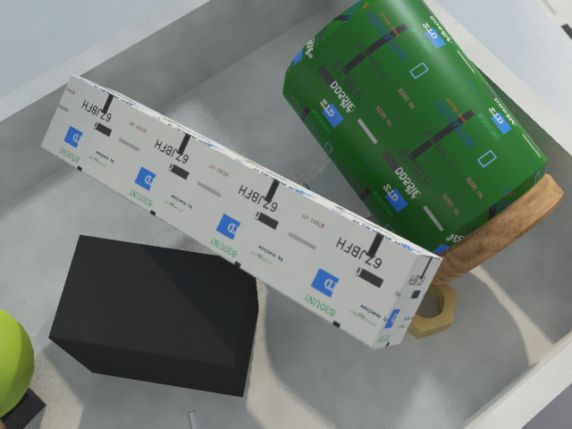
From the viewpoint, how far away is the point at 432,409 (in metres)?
0.384

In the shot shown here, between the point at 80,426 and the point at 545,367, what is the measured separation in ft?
0.807

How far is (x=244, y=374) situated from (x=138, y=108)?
15.1 cm

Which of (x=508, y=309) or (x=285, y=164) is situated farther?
(x=285, y=164)

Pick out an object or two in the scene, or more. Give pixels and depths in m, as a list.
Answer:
- box (158, 315): 0.319 m

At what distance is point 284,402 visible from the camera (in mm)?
385

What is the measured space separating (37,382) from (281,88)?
0.794ft

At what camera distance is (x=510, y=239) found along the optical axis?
1.045 ft

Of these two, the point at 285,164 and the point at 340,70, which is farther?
the point at 285,164

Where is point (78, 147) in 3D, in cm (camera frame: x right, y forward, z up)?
(-10.6, 35.0, 3.4)

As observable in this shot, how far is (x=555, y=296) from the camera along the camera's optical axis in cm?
41.1

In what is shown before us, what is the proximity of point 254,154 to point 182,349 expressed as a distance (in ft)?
0.564

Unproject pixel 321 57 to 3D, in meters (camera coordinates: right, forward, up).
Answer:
(0.017, 0.332, 0.076)

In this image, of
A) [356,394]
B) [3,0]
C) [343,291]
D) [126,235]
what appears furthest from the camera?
[3,0]

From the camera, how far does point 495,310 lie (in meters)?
0.407

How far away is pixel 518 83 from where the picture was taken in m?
0.387

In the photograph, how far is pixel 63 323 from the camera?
317mm

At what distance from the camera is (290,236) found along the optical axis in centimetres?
29.2
